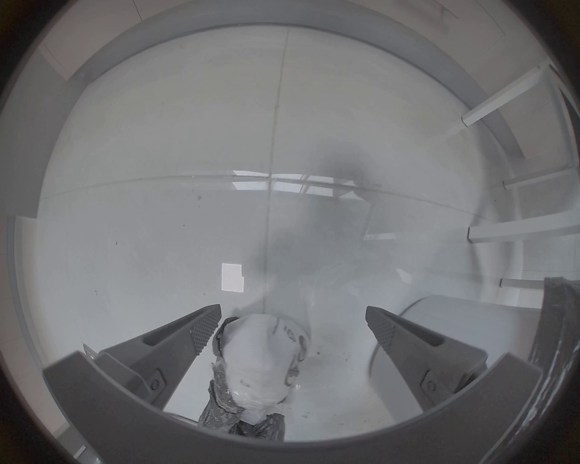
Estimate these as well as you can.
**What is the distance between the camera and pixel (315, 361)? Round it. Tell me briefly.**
In this image, the depth of pixel (315, 361) is roughly 0.16m.

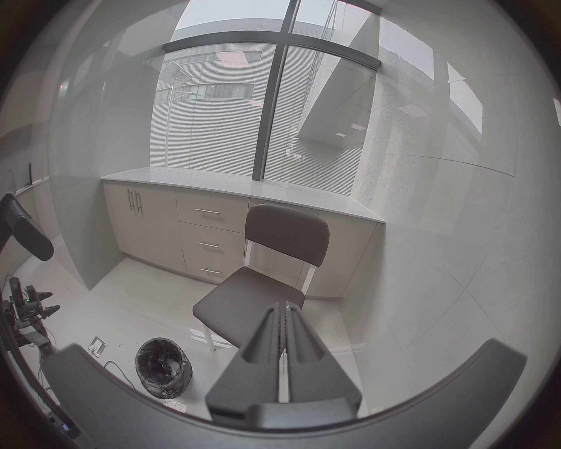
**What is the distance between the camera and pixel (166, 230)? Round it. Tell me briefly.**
In this image, the depth of pixel (166, 230) is roughly 0.87m.

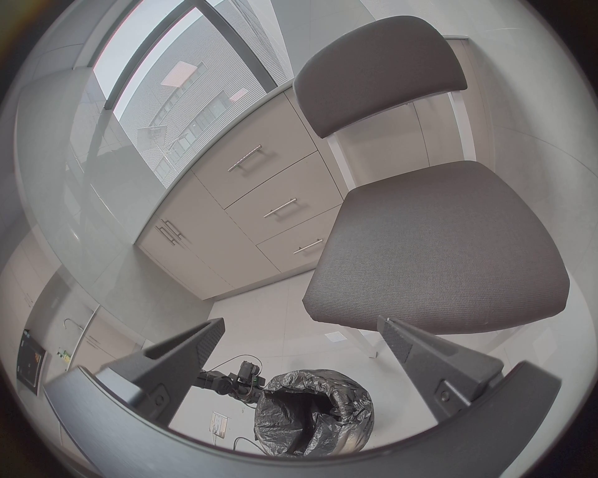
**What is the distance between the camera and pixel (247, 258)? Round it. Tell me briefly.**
In this image, the depth of pixel (247, 258) is roughly 0.82m.

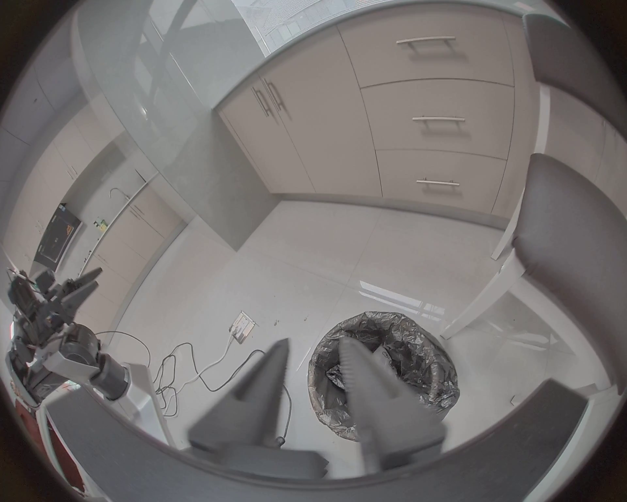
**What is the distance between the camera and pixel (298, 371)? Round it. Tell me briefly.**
In this image, the depth of pixel (298, 371) is roughly 0.50m.

